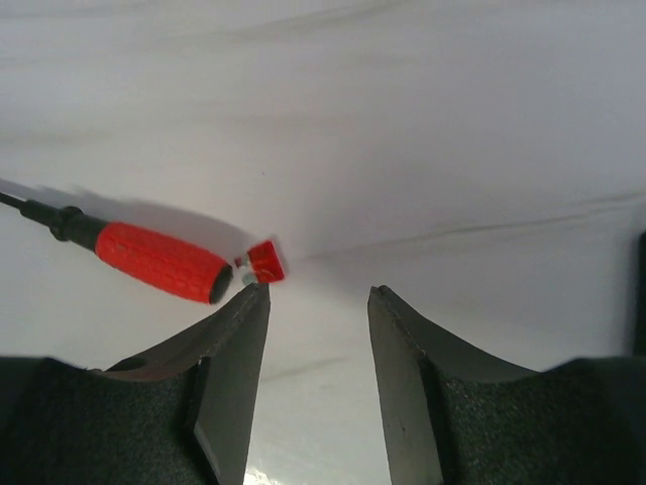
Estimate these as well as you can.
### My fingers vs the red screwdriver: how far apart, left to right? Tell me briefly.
Something like 0.055 m to the left.

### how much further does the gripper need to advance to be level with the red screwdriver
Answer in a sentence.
That'd be 0.016 m.

